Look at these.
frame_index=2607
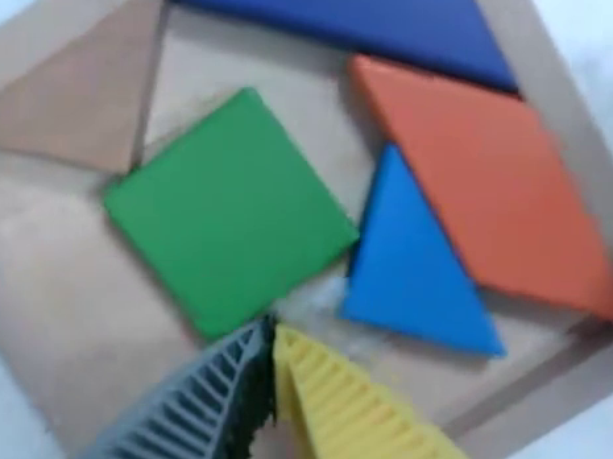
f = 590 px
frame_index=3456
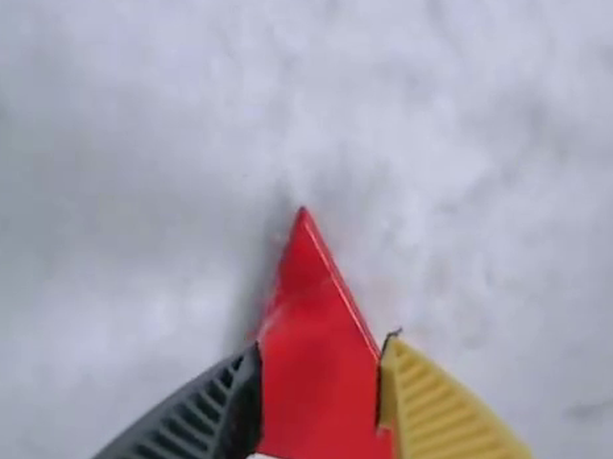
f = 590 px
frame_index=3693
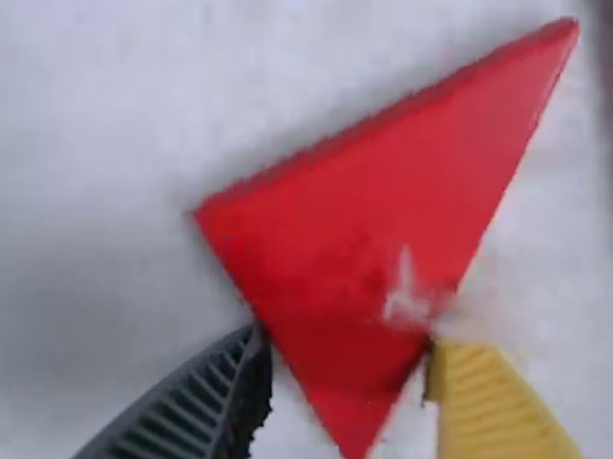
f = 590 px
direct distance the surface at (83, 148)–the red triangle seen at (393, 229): 0.057 metres
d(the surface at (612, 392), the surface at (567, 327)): 0.020 metres
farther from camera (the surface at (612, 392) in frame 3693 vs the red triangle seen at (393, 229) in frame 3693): The surface at (612, 392) in frame 3693
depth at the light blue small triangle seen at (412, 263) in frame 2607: 0.115 metres
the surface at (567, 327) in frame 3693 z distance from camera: 0.122 metres
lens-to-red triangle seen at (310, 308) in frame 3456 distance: 0.152 metres
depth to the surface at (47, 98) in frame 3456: 0.134 metres
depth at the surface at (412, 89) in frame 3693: 0.103 metres
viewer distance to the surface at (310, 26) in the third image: 0.099 metres
